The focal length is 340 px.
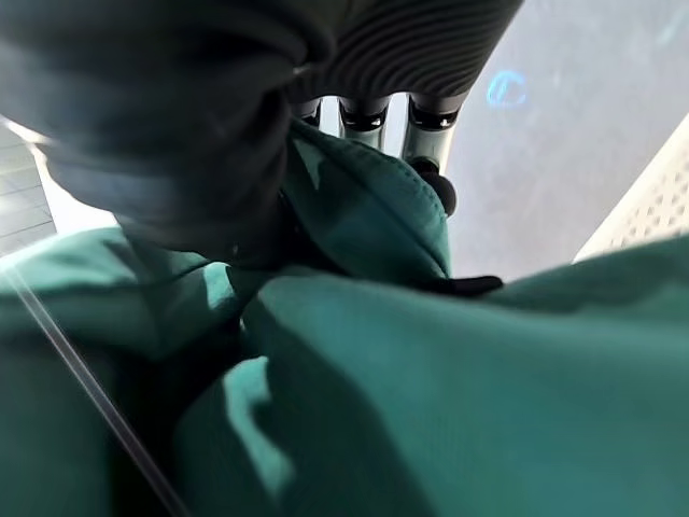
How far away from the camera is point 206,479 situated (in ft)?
0.199

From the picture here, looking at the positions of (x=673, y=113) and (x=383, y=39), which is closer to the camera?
(x=383, y=39)

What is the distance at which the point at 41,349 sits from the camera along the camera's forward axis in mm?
69

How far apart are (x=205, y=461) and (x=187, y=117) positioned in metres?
0.058

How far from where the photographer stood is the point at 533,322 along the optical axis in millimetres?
68

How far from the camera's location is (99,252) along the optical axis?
0.086m

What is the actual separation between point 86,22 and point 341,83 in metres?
0.056

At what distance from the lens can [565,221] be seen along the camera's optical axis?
512 millimetres

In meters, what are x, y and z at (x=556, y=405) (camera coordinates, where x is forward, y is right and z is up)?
(0.056, 0.037, -0.021)

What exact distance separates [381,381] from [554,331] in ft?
0.113

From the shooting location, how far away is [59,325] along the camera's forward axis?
0.075 metres

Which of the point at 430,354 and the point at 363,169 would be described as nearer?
the point at 430,354

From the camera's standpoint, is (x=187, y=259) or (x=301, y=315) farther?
(x=187, y=259)

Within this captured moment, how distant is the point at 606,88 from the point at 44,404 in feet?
1.990

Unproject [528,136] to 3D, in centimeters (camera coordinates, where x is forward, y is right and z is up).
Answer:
(49.8, 29.2, 20.4)

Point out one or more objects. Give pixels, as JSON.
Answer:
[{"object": "cloth", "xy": [430, 377]}]

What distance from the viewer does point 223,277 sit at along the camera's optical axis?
10.2cm

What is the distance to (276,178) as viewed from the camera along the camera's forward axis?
71 millimetres
